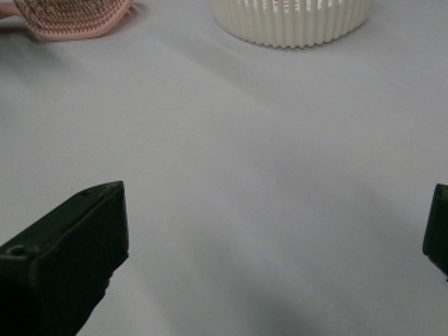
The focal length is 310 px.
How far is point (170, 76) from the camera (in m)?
0.24
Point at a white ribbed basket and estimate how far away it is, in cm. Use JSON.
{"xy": [284, 24], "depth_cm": 22.5}
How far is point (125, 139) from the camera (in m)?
0.21
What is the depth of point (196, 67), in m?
0.24
